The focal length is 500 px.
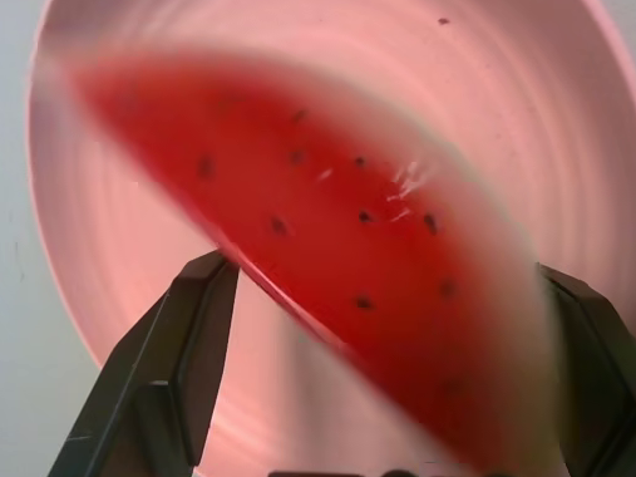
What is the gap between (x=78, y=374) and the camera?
251 mm

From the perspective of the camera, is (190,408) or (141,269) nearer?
(190,408)

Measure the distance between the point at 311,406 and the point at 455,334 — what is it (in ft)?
0.314

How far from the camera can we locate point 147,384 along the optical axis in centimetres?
7.7

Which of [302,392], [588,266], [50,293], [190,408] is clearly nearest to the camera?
[190,408]

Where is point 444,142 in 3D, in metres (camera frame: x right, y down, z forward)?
(0.033, -0.025, 0.128)

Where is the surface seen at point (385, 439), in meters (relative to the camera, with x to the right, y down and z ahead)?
(0.023, 0.068, 0.165)

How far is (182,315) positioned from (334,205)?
0.038m

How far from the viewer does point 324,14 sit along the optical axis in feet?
0.450

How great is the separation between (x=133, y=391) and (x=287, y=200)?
0.048 m

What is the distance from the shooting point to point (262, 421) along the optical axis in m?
0.193

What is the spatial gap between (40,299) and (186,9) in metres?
0.170

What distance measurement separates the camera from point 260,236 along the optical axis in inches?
4.08

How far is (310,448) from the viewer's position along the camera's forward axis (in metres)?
0.184

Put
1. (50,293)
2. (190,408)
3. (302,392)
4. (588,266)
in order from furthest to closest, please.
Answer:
(50,293) > (302,392) > (588,266) > (190,408)

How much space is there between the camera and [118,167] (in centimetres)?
19.0

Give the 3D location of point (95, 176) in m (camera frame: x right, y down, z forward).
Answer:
(-0.086, -0.024, 0.195)

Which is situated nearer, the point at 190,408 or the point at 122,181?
the point at 190,408

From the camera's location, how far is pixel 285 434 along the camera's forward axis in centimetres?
18.9

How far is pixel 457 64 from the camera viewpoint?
0.402 ft

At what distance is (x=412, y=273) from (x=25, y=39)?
0.186m

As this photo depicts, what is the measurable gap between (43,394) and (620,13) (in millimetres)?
308

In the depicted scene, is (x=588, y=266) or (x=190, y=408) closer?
(x=190, y=408)
